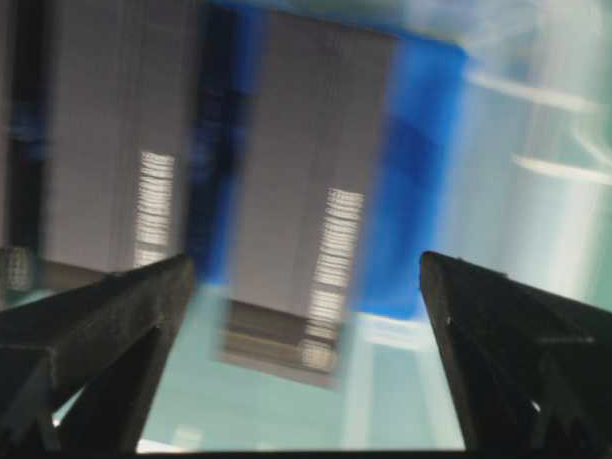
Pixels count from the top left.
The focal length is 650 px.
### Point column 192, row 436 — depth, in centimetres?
41.7 centimetres

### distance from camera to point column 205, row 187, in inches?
10.9 inches

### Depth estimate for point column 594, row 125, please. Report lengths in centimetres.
34.6 centimetres

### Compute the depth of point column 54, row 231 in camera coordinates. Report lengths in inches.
10.5 inches

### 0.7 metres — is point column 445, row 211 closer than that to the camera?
yes

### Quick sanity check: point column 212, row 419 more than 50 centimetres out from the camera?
no

